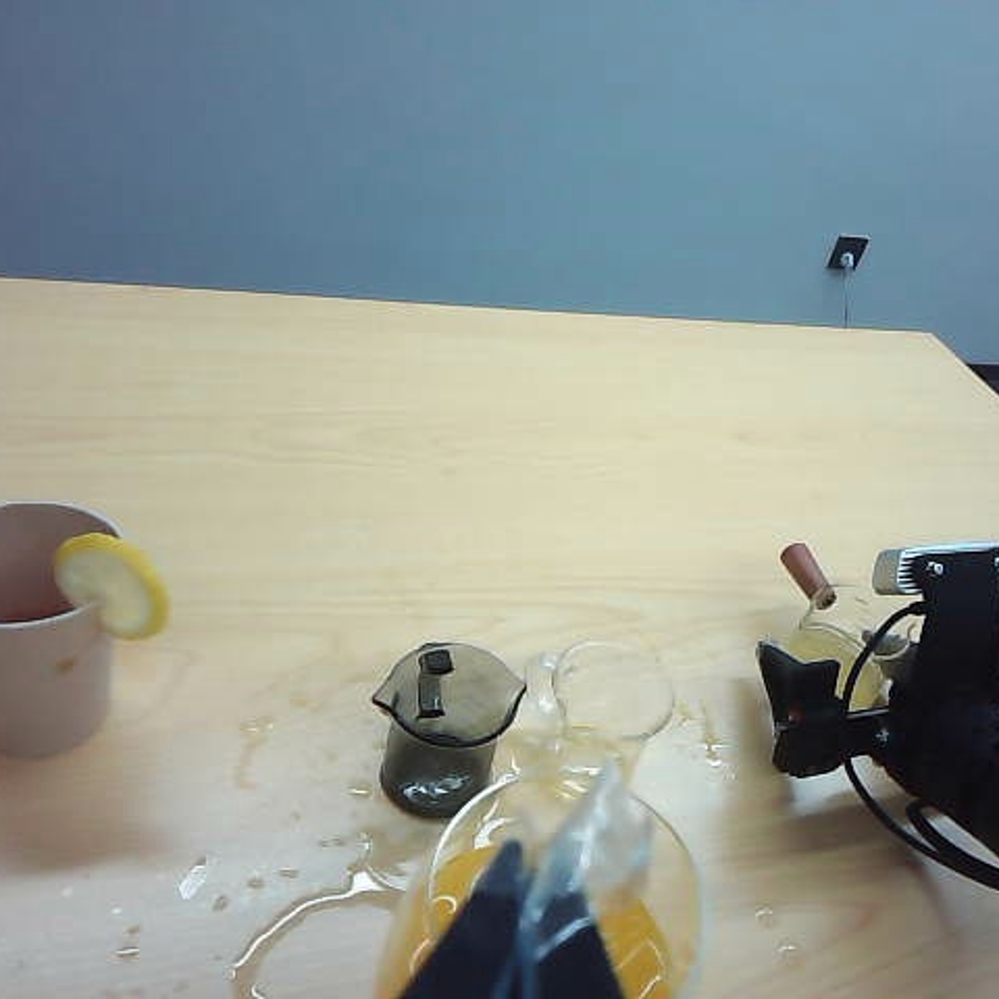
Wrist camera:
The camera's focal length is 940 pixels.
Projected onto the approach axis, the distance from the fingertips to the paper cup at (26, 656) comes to 0.226 m.
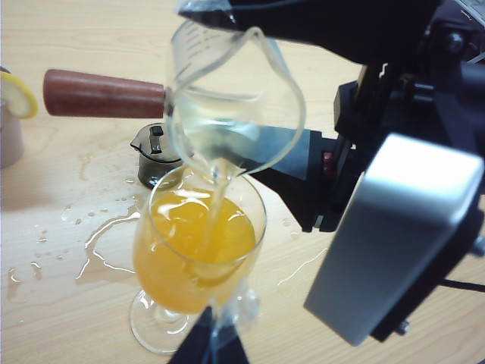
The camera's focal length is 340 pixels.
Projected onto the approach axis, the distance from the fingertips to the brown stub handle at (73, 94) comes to 0.071 m.
